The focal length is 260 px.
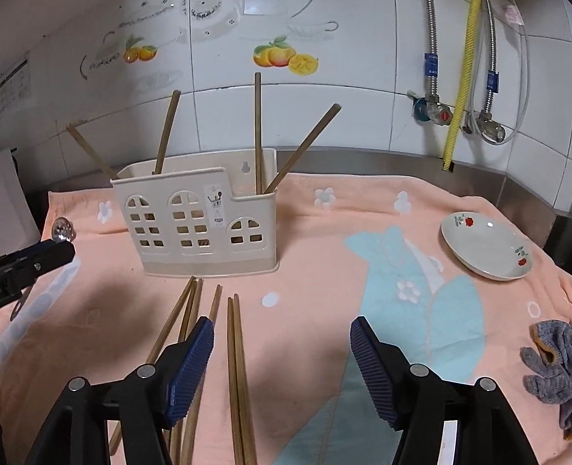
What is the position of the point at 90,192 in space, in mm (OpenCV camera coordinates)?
(-384, -89, 395)

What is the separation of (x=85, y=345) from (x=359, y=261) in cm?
37.5

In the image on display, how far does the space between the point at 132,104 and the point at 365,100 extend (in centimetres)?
39.8

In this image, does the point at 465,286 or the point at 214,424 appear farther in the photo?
the point at 465,286

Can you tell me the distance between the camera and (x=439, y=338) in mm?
227

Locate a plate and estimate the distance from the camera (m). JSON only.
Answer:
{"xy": [486, 246], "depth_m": 0.351}

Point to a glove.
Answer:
(563, 364)

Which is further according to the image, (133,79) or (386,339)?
(133,79)

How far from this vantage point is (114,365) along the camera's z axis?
0.645 feet

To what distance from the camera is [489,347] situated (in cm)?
20.2

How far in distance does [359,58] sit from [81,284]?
0.561 metres

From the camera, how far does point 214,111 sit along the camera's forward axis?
1.236 ft

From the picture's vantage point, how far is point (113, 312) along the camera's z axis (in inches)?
10.09

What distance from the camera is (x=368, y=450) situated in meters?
0.140

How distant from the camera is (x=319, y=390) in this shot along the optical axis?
0.191 m

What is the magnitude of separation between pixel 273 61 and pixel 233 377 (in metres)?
0.421

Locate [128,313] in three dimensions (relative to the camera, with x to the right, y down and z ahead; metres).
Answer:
(-0.191, 0.095, 0.258)

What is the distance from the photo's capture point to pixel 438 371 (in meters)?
0.193

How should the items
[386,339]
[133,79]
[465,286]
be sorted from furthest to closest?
1. [133,79]
2. [465,286]
3. [386,339]
